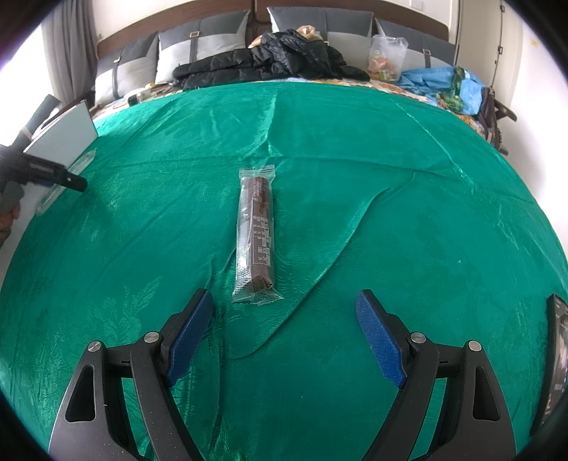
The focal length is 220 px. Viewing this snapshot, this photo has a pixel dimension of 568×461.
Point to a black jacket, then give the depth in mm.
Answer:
(270, 60), 697 mm

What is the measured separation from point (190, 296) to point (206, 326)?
26mm

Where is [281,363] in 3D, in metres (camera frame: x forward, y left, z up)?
(0.096, 0.000, -0.065)

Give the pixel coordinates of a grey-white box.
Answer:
(62, 140)

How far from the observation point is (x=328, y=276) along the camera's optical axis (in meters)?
0.126

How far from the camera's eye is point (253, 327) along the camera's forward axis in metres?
0.108

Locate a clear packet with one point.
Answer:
(83, 162)

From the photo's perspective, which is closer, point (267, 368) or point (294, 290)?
point (267, 368)

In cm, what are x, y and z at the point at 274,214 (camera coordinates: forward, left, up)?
(15.7, 0.5, 1.4)

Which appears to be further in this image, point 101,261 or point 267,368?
point 101,261

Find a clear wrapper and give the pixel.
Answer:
(256, 236)

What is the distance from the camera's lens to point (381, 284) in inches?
4.75

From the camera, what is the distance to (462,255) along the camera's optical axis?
0.130 meters

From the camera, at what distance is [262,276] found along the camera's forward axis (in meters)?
0.113

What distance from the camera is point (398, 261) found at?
130mm

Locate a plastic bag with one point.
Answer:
(387, 53)

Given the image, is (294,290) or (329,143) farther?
(329,143)

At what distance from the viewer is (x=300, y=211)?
15.8cm

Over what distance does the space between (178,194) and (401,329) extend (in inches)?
7.39

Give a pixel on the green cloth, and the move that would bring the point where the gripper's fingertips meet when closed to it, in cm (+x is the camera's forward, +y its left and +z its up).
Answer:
[391,177], offset (5.5, -10.3, 9.0)

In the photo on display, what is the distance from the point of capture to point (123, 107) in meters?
0.718

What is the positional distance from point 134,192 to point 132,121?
0.304m

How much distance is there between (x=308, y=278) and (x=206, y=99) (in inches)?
15.80
